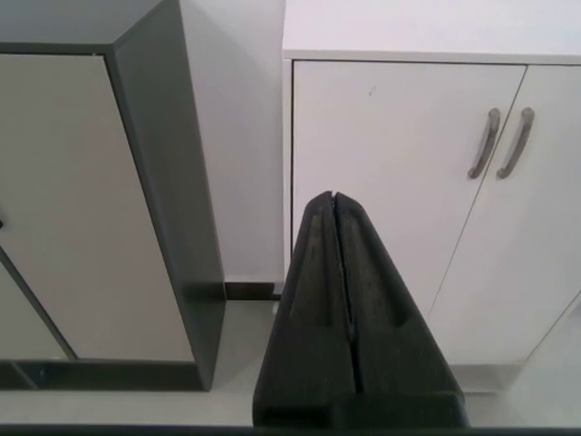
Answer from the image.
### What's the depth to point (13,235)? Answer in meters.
0.508m

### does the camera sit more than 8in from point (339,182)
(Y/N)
Y

